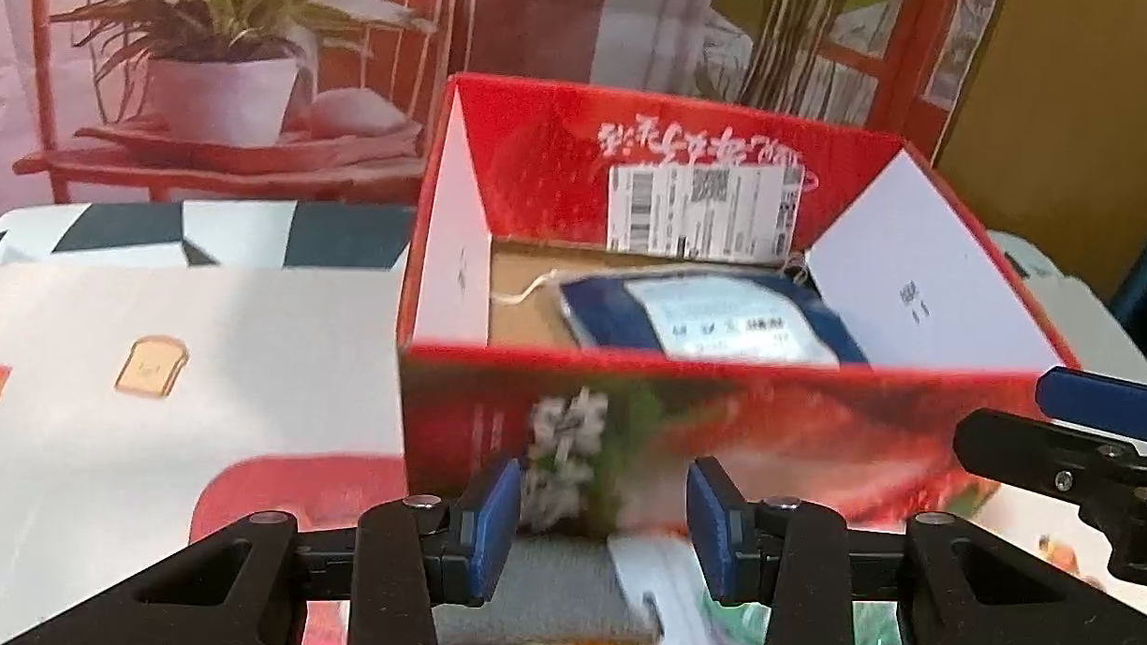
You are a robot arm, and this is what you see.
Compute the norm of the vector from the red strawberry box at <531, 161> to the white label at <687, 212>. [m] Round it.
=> roughly 0.10 meters
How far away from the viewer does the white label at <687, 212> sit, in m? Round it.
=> roughly 0.44 meters
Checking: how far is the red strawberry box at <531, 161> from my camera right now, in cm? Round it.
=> roughly 41 centimeters
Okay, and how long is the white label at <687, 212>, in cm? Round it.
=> roughly 12 centimeters
